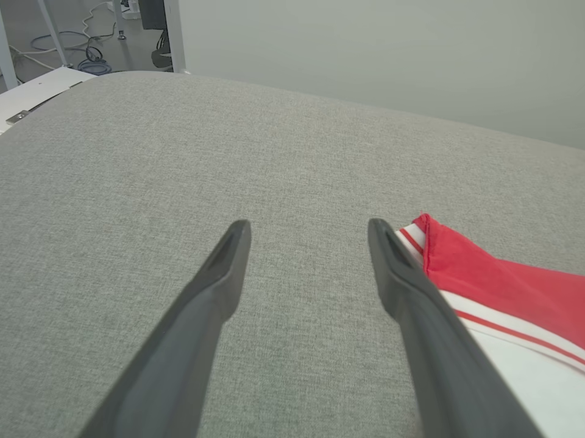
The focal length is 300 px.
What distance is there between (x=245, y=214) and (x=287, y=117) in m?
0.15

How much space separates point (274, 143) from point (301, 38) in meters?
0.38

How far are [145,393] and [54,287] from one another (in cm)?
17.6

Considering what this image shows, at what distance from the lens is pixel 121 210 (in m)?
0.23

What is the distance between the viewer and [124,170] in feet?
0.83

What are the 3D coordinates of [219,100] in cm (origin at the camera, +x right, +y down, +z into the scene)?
(-8.7, -14.2, 35.0)

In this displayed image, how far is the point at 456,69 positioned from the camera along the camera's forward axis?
55.2cm

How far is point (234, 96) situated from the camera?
362mm

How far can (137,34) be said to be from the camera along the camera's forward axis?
1376 mm

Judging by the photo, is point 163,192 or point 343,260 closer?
point 343,260

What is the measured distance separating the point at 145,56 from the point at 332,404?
1484 millimetres

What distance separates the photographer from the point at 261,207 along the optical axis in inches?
9.43

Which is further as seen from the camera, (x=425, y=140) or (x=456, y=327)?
(x=425, y=140)

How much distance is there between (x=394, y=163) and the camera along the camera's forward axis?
29.7cm

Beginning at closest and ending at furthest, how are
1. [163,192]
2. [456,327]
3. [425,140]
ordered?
[456,327], [163,192], [425,140]

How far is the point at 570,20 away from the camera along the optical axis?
0.46 meters

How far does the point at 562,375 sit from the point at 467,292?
6.9cm

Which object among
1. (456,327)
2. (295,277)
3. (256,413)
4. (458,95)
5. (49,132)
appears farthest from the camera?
(458,95)

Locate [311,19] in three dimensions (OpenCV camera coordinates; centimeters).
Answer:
(3.4, -37.2, 53.1)

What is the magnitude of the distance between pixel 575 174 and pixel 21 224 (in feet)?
1.83

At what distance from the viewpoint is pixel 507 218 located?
0.26 meters

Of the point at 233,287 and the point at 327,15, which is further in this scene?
the point at 327,15

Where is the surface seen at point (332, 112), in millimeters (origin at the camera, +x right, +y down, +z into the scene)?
(50, -132, 363)
